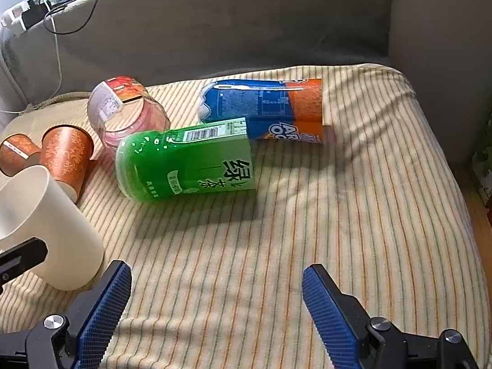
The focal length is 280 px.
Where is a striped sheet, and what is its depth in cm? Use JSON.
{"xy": [216, 352], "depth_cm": 16.7}
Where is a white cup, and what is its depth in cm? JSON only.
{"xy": [73, 237], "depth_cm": 19.7}
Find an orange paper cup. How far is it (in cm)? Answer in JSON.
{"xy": [68, 145], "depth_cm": 29.0}
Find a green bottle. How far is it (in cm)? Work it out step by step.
Pixel: (206, 157)
Endpoints: (116, 171), (250, 152)
Size in pixels = √((250 - 116)² + (171 - 152)²) = 135 px
Actual size ≈ 11.3 cm
Depth = focal length × actual size / size in pixels = 280 × 11.3 / 135 = 23.4 cm
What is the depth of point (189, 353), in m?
0.169
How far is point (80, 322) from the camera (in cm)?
7.0
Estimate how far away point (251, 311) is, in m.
0.181
